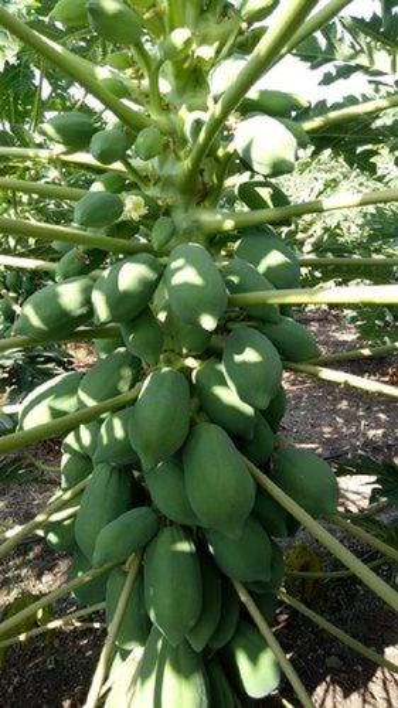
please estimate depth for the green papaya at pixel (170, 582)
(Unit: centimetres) roughly 151.3 cm
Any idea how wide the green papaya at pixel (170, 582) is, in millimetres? roughly 86 mm
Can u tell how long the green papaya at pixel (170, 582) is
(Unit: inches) roughly 7.3 in
